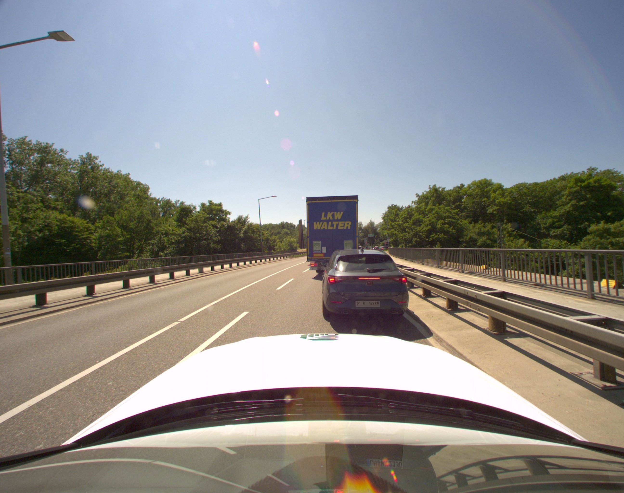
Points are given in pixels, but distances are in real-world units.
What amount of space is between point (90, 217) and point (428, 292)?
63.9m

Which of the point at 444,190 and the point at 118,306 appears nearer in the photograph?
the point at 118,306

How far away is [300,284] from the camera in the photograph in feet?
31.1

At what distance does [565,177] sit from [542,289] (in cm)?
7432

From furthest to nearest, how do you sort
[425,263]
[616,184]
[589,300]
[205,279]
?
[616,184] > [425,263] > [205,279] > [589,300]

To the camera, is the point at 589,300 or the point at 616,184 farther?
the point at 616,184

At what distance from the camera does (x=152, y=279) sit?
405 inches

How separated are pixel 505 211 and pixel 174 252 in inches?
2533

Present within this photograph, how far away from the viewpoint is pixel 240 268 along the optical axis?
59.1 feet

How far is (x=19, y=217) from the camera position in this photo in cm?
2797

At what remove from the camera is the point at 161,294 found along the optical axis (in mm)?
8250

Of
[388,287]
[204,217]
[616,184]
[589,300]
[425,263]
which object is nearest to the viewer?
[388,287]

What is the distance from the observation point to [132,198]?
2242 inches

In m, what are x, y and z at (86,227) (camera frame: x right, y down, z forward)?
(-35.49, -2.62, 35.99)

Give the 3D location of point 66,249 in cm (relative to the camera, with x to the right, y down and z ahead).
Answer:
(-3431, 55, 3211)

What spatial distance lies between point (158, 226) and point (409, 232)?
147ft

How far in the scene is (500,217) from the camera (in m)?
55.8

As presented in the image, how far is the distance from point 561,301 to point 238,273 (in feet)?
46.1

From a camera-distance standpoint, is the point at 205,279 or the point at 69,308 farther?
the point at 205,279

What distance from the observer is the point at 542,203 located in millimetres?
54061

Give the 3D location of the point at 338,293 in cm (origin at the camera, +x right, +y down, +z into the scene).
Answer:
(41, 86, 425)

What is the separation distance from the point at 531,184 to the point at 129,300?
76.3m

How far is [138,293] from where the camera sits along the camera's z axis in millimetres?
8290
